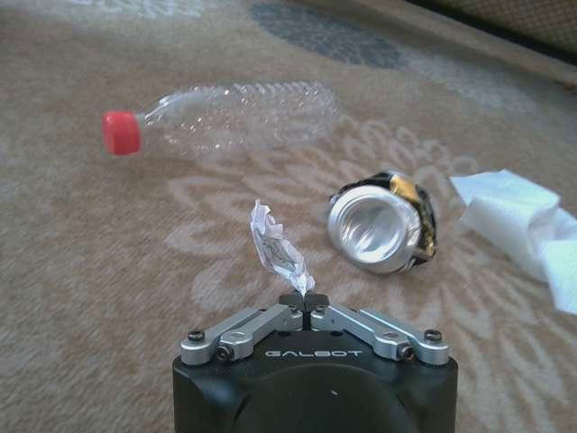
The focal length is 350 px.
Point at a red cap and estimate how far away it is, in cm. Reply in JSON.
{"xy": [121, 133], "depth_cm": 25.2}
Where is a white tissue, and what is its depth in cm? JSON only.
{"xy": [511, 211], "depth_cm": 32.6}
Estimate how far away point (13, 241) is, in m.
0.208
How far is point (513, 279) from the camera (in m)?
0.308
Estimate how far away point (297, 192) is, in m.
0.318
